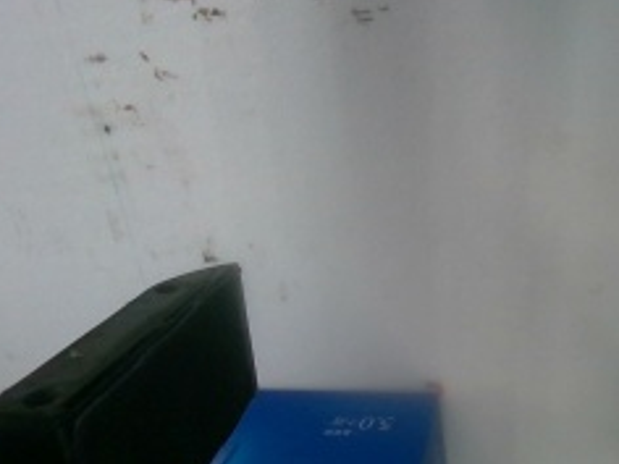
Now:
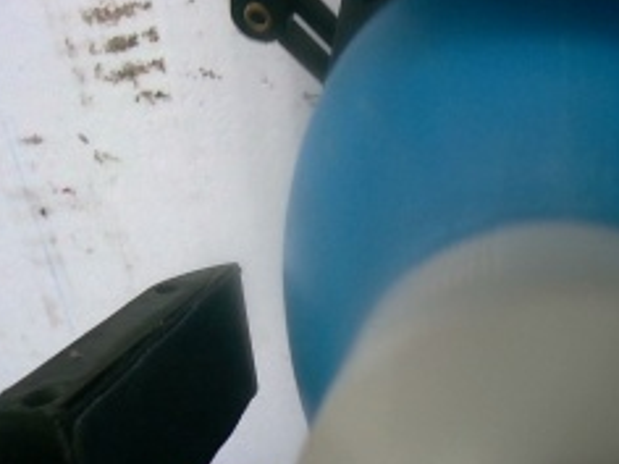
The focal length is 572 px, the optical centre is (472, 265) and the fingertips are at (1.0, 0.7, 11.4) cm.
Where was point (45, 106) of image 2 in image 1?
[109, 24]
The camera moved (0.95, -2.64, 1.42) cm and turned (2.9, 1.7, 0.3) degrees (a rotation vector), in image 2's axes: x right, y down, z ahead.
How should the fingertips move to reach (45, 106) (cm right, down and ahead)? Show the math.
Match in image 1: (109, 24)
Lens distortion: small
Without the rotation = (109, 24) rotated by (-2.9, -1.7, -0.3) degrees = (91, 55)
Disparity in y = 55 - 106 = -51 px
Pixels from centre = 55 - 265 = -210 px
Depth = (focal length * move down - pixels from centre * move ahead) / disparity = (572 * (-2.64) - (-210) * 1.42) / (-51) = (-1510.08 - (-298.2)) / (-51) = -1211.88 / (-51) = 23.8 cm
Right of the camera ≈ -18.0 cm
Down from the camera ≈ -6.7 cm
Offset = (right, down, depth) - fingertips = (-18.0, -6.7, 23.8) - (1.0, 0.7, 11.4) = (-19.0, -7.4, 12.4) cm
Is that point where the fingertips would close? no
